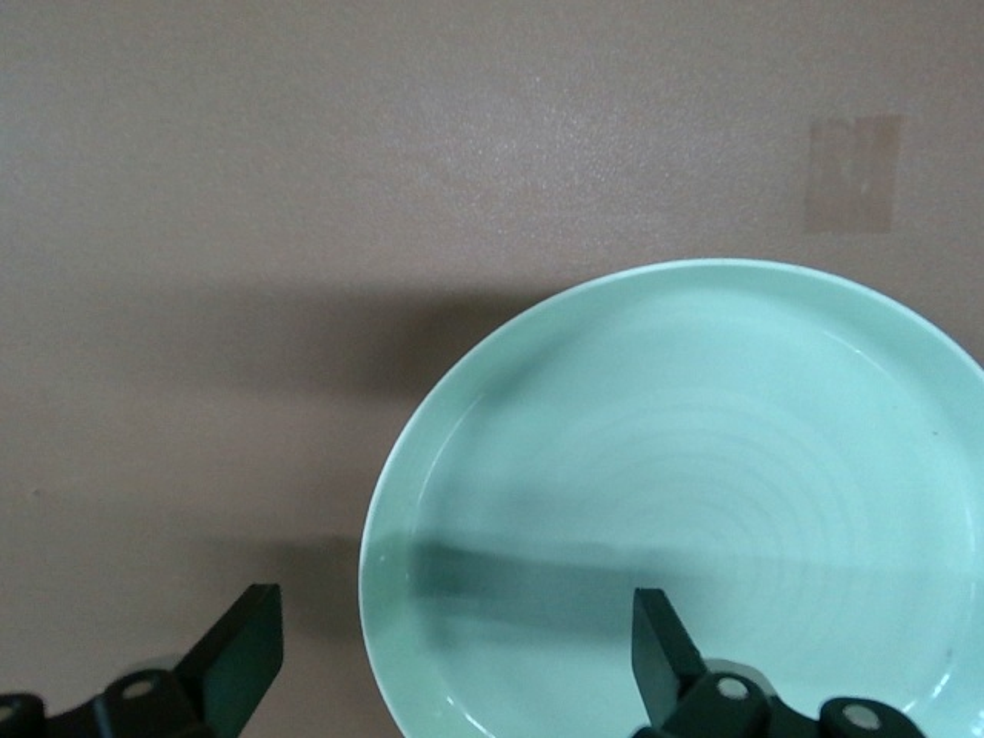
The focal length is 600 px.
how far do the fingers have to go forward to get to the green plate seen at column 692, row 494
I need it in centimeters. The gripper's remaining advance to be level with the green plate seen at column 692, row 494 is 0.7 cm.
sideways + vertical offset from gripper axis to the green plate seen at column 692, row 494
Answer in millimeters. The sideways and vertical offset from the gripper's axis to the green plate seen at column 692, row 494 is 66 mm to the right and 28 mm up.
